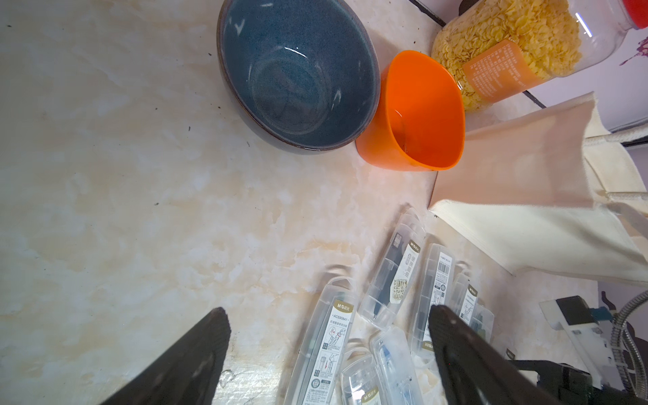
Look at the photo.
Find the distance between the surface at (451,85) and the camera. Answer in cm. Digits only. 25.2
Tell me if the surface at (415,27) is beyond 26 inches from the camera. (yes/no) no
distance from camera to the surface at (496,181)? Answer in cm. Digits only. 26.4
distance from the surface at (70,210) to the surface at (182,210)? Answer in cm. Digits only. 6.8
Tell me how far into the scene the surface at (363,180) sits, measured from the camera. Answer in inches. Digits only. 10.8
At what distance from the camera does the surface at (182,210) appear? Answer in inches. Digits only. 7.5
